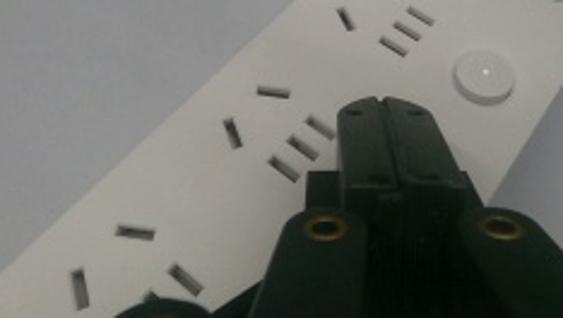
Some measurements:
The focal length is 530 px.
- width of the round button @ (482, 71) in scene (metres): 0.014
